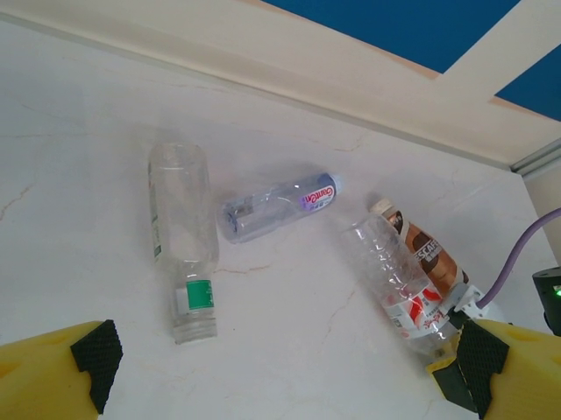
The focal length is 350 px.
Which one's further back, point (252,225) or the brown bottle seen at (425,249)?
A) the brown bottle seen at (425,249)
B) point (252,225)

A) the brown bottle seen at (425,249)

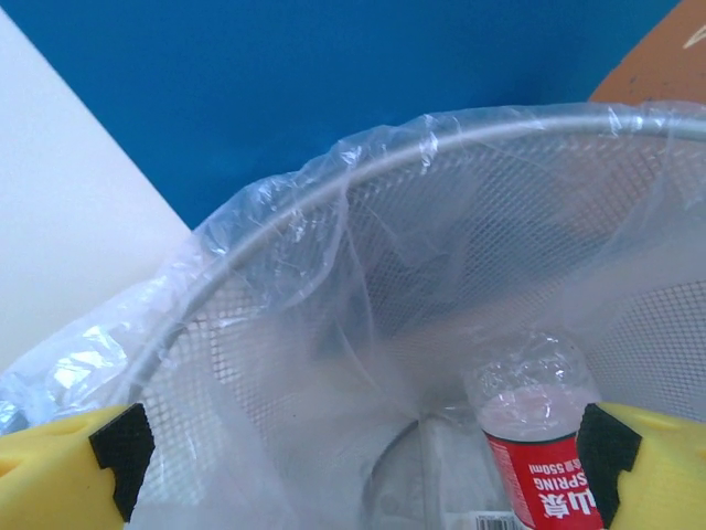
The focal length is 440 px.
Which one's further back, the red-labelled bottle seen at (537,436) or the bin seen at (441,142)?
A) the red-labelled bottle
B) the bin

A) the red-labelled bottle

